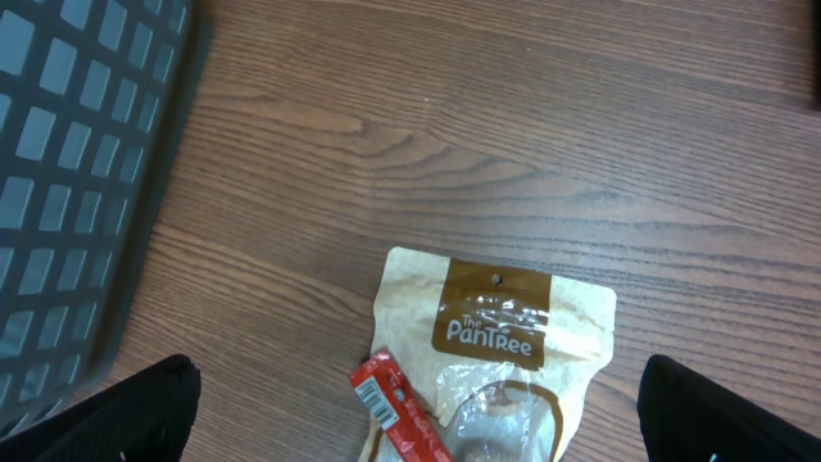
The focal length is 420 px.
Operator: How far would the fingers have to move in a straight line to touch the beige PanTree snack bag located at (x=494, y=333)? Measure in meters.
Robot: 0.191 m
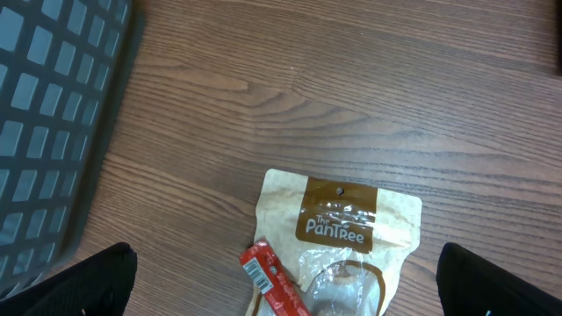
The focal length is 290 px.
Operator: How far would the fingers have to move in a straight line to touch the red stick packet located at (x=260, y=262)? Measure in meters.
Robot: 0.196 m
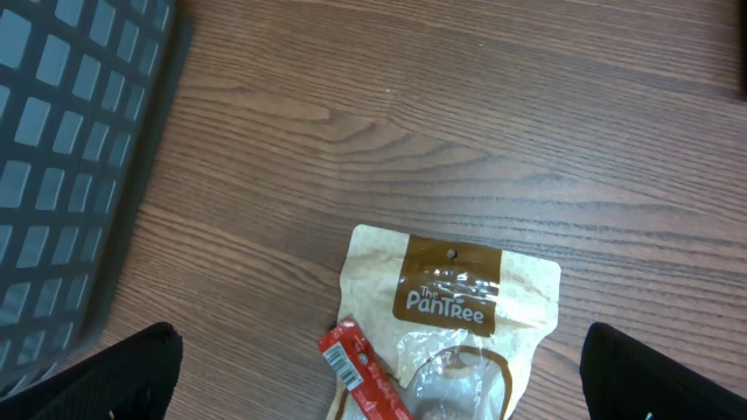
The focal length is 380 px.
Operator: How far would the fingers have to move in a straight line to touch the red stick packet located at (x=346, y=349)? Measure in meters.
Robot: 0.196 m
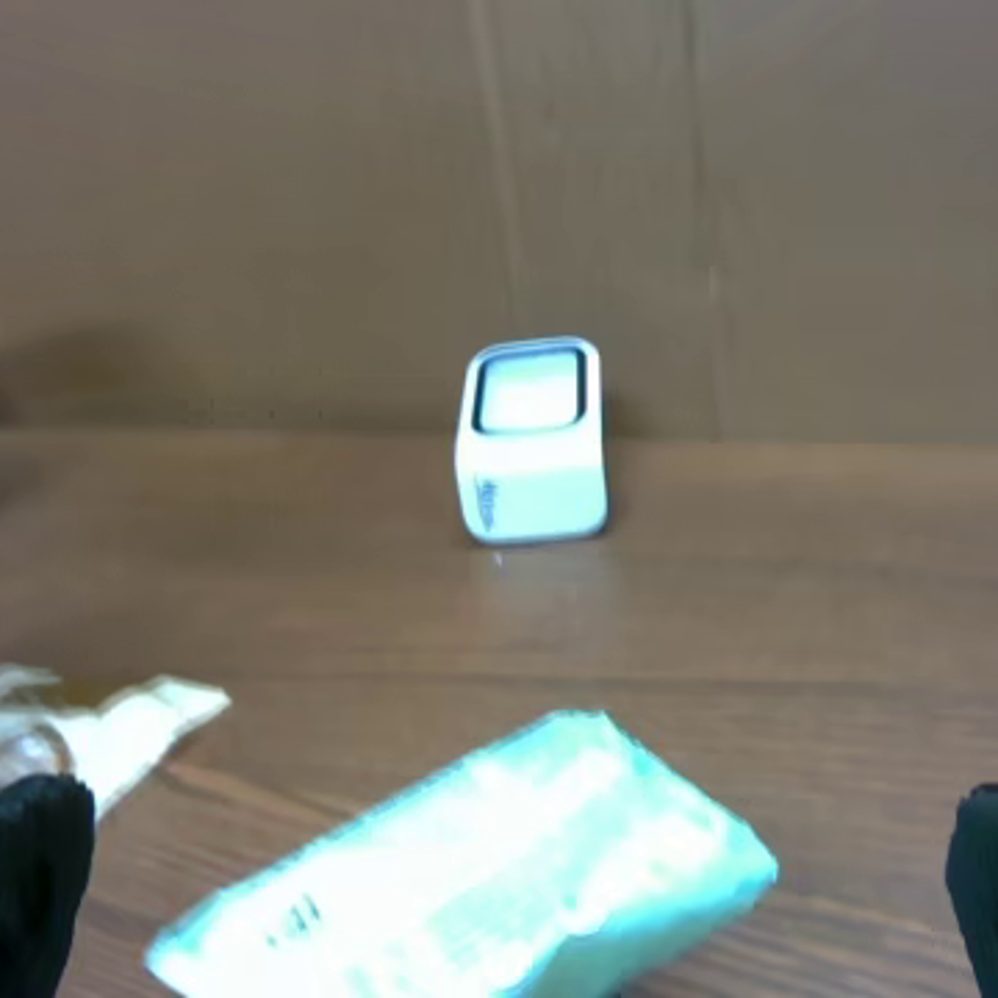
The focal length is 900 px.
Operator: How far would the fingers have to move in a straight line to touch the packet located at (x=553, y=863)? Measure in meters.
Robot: 0.120 m
